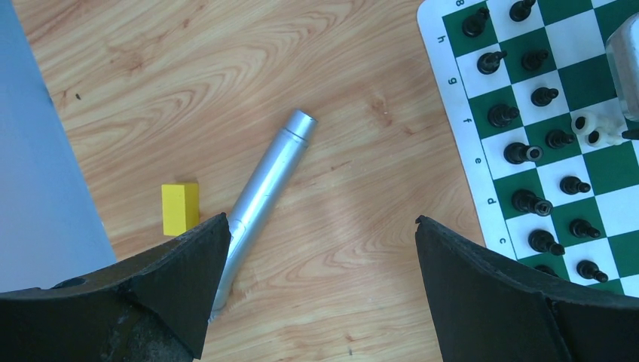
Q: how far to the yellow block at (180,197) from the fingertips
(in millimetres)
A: roughly 211 millimetres
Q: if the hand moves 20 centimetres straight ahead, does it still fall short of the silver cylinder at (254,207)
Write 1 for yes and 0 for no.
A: 0
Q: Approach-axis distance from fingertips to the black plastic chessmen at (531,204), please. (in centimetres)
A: That'd be 7.0 centimetres.
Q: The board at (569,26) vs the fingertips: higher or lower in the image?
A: In the image, the board at (569,26) appears higher than the fingertips.
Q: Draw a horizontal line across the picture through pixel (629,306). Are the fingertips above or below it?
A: The fingertips appear above pixel (629,306) in the picture.
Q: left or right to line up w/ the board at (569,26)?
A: From what I can see, right.
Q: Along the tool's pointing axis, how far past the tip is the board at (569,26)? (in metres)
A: Roughly 0.187 metres.
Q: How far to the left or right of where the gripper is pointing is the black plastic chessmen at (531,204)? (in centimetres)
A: For the black plastic chessmen at (531,204): 16.5 centimetres to the right.
